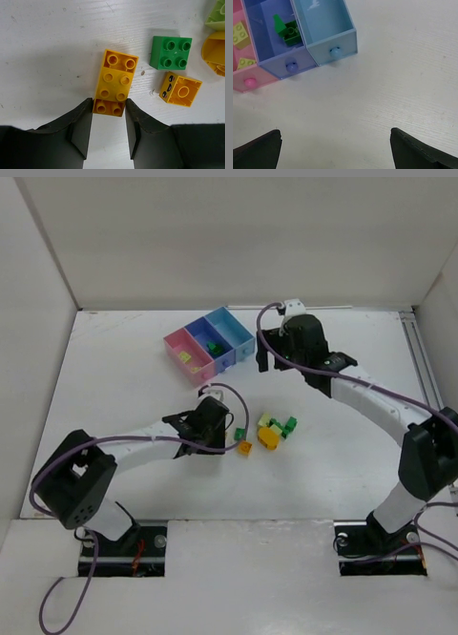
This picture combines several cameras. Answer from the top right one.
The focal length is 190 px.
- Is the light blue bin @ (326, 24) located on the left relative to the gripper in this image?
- Yes
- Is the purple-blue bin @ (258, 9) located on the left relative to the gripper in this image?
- Yes
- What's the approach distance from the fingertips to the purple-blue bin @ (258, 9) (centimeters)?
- ~27.9 cm
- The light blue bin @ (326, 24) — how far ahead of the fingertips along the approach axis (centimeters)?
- ~25.8 cm
